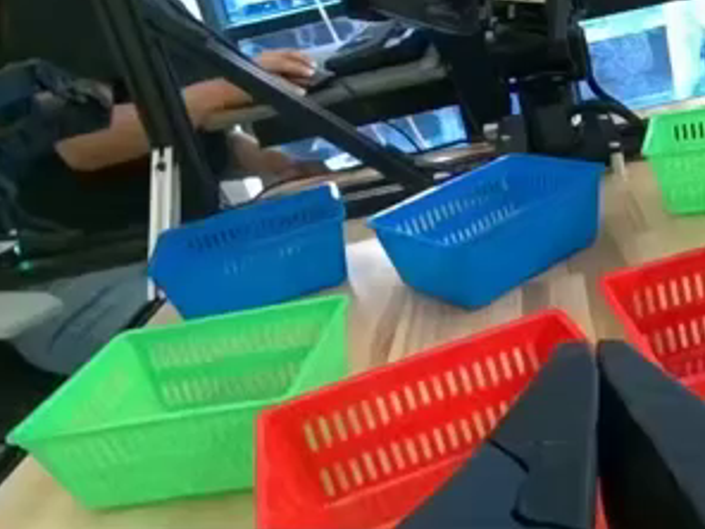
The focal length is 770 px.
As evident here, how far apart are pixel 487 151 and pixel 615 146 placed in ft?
0.448

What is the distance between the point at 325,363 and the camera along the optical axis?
0.432 m

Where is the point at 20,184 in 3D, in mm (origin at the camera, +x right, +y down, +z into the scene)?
(-365, -92, 967)

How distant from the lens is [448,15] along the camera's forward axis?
547 mm

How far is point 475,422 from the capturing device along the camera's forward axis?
1.223 ft

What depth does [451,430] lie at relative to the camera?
372 millimetres

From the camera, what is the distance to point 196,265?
636mm

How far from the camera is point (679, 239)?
1.735 feet

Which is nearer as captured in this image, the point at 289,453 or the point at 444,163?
the point at 289,453

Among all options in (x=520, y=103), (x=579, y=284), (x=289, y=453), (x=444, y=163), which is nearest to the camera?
(x=289, y=453)

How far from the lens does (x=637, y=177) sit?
26.25 inches

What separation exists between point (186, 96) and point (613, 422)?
2.665 feet

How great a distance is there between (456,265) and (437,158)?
0.317m

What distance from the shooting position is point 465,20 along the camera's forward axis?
1.810 ft

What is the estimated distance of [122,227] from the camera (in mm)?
963

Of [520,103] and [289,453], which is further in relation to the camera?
[520,103]

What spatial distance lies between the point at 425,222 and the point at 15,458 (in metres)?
0.315

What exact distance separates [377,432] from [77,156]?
0.684 m

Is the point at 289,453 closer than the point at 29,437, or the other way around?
the point at 289,453

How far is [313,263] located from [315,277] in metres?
0.013

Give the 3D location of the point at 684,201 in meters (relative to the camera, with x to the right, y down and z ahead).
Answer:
(0.256, -0.049, 0.559)

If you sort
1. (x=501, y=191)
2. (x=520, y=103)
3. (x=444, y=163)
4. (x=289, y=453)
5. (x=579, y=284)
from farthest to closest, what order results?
(x=444, y=163), (x=520, y=103), (x=501, y=191), (x=579, y=284), (x=289, y=453)

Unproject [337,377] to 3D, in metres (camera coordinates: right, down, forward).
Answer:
(-0.006, 0.064, 0.451)
